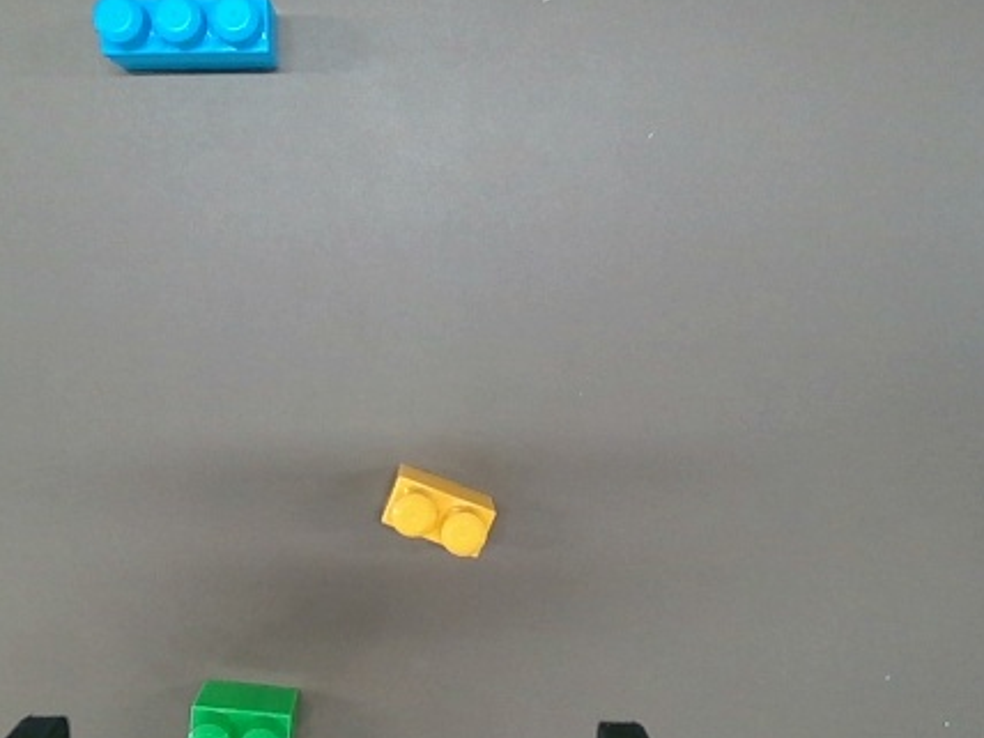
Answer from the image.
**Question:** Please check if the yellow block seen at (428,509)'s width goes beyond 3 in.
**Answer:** No

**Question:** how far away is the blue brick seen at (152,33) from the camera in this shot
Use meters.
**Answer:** 0.487 m

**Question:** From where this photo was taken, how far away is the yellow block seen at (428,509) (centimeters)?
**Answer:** 51.7 cm

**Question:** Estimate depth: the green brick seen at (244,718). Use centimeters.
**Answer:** 54.8 cm

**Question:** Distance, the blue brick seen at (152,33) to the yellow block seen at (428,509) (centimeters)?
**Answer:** 30.7 cm

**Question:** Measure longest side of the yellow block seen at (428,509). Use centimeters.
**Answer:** 6.0 cm

